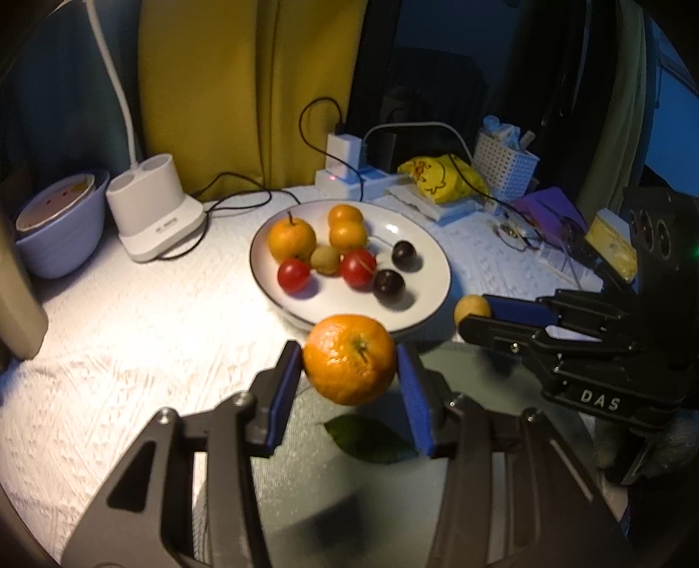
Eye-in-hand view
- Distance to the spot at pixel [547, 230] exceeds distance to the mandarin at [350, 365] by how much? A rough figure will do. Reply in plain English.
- Approximately 0.23 m.
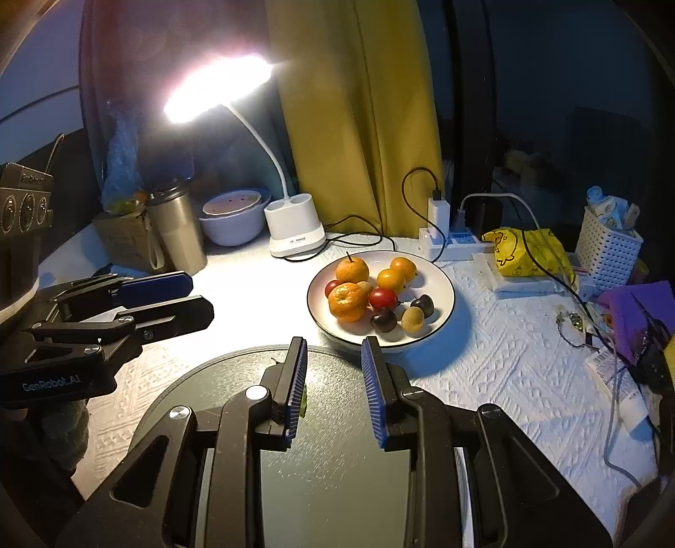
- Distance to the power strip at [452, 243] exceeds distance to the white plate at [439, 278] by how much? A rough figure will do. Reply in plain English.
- Approximately 0.06 m.
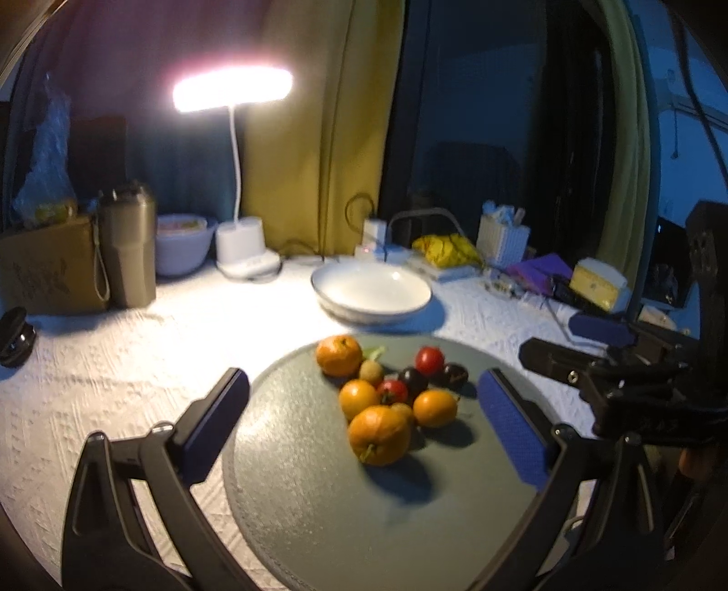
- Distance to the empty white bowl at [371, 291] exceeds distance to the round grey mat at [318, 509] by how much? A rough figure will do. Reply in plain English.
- Approximately 0.29 m.
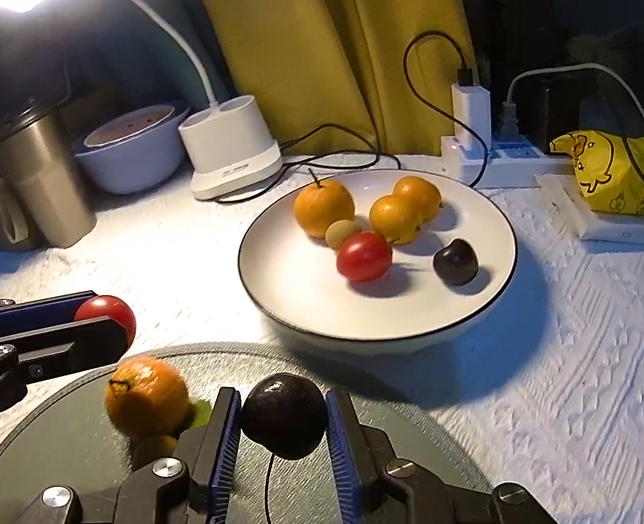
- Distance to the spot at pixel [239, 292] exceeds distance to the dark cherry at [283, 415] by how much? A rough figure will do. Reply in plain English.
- Approximately 0.15 m.
